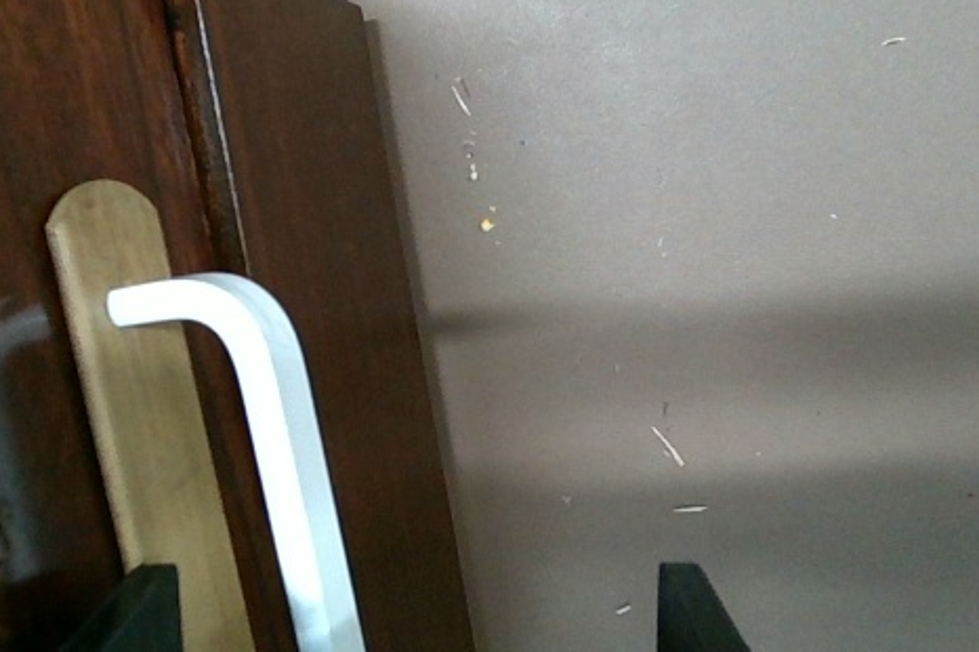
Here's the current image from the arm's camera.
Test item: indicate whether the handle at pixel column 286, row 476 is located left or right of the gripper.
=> left
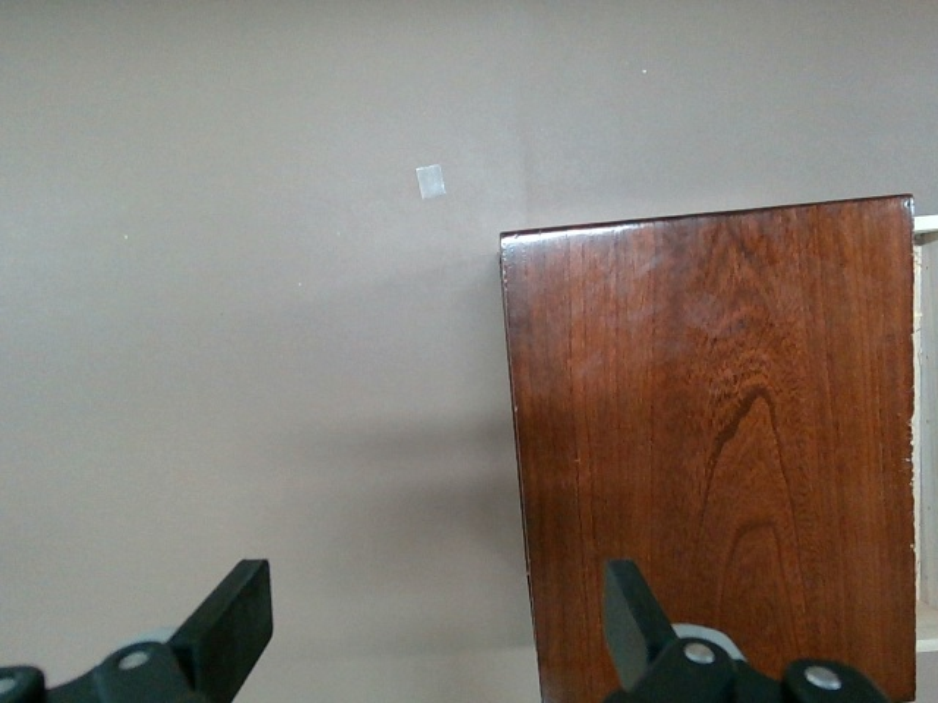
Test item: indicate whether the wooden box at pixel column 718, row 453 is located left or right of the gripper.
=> right
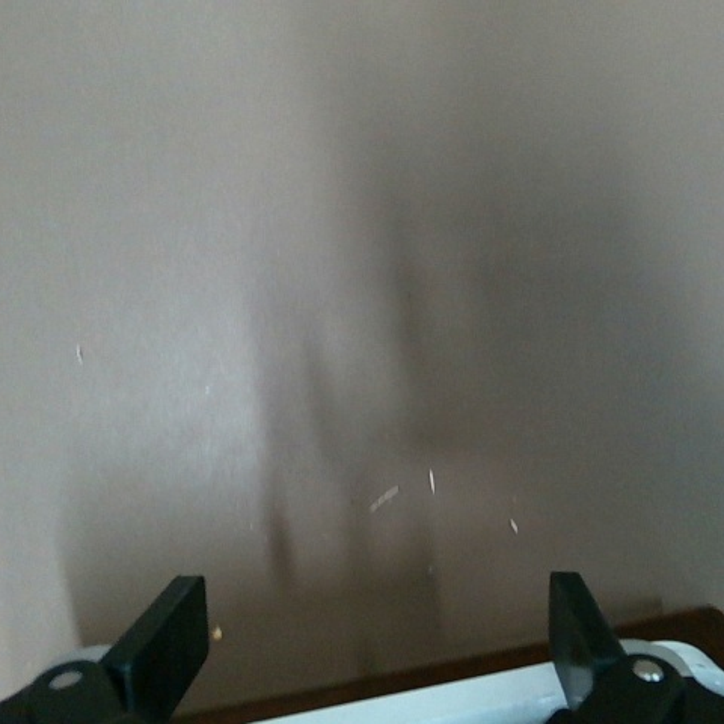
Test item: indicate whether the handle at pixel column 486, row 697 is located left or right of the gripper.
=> right
